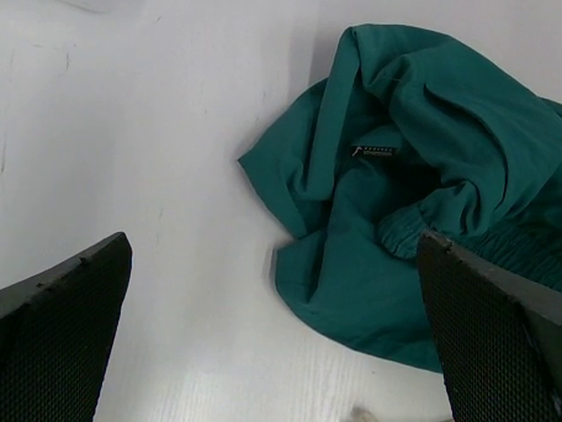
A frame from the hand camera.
the spot at pixel (33, 399) distance to camera (m): 0.093
camera-to-spot at pixel (359, 154) distance (m): 0.417
measured depth of the spot at pixel (208, 94) (m): 0.415
more remote of the spot at pixel (526, 420) and the spot at pixel (192, 47): spot at pixel (192, 47)
camera range to the spot at pixel (153, 207) (m): 0.383
